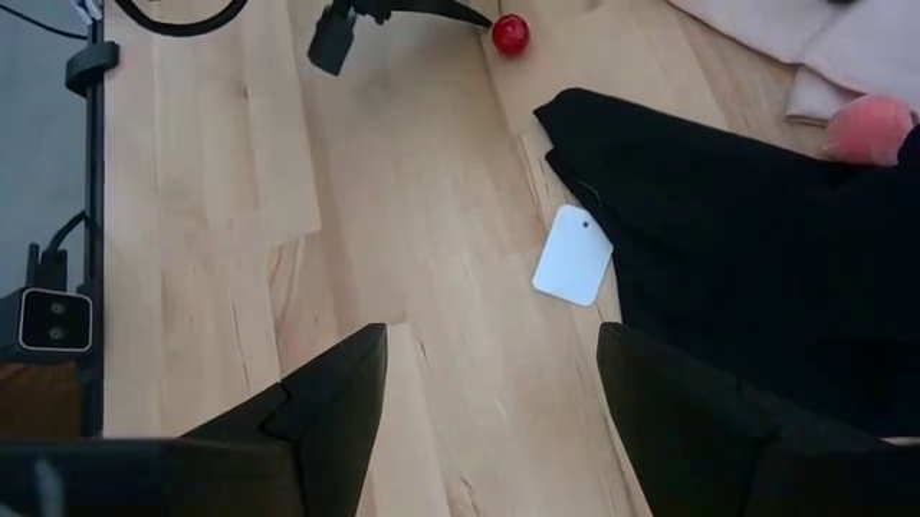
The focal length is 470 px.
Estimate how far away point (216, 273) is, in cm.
33.7
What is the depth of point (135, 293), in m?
0.36
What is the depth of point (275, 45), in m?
0.38
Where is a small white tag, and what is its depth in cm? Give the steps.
Position in the image: (574, 256)
Edge pixels: (561, 299), (591, 215)
Size in pixels = √((591 − 561)² + (299 − 215)²) = 89 px
Real size ≈ 5.0 cm
Depth = focal length × real size ÷ size in pixels = 470 × 5.0 ÷ 89 = 26.4 cm
